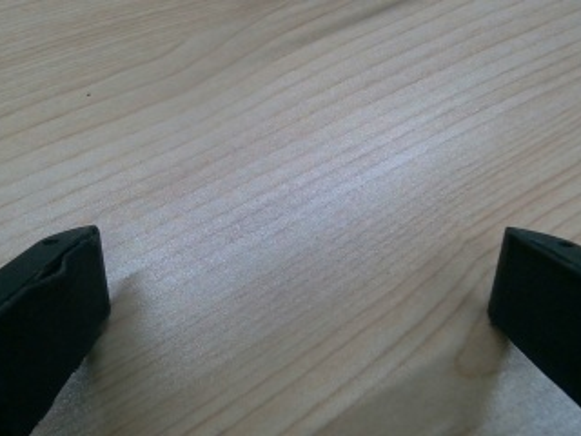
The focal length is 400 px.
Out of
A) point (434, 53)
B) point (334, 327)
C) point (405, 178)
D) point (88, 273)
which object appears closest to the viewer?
point (88, 273)

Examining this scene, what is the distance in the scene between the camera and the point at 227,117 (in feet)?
0.401

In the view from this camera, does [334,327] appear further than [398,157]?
No

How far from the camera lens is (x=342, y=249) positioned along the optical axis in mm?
106

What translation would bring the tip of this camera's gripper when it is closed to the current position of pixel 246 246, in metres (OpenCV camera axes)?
(-0.012, 0.000, -0.010)

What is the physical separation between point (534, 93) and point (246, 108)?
9.5 centimetres

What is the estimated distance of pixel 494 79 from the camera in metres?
0.137

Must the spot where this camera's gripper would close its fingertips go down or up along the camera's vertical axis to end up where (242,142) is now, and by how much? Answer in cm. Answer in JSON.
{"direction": "up", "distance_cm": 3.0}

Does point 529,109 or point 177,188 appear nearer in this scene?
point 177,188

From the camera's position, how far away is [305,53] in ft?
0.449

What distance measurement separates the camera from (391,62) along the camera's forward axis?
13.8cm

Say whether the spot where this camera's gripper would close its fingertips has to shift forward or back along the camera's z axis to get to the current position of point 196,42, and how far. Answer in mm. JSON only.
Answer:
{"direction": "forward", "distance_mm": 22}

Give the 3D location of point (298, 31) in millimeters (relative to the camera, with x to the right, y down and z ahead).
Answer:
(3, -67, 141)

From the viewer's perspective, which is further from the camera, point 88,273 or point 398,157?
point 398,157

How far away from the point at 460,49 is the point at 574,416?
0.115 m

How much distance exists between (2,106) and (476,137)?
14.9 cm

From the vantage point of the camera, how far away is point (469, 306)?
0.102 meters

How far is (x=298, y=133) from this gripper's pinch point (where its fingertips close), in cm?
3.4

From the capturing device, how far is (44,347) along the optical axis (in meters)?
0.062

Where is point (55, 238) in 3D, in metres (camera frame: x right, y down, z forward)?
(-0.047, 0.004, 0.074)

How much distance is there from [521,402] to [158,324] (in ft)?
0.280

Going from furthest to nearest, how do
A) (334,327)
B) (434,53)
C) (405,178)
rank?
1. (434,53)
2. (405,178)
3. (334,327)

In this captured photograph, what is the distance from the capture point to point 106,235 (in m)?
0.102

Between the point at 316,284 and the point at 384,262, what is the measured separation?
1.9 cm

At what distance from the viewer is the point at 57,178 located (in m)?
0.108

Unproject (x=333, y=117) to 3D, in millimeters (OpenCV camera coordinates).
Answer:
(13, -32, 125)

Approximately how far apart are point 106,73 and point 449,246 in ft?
0.391
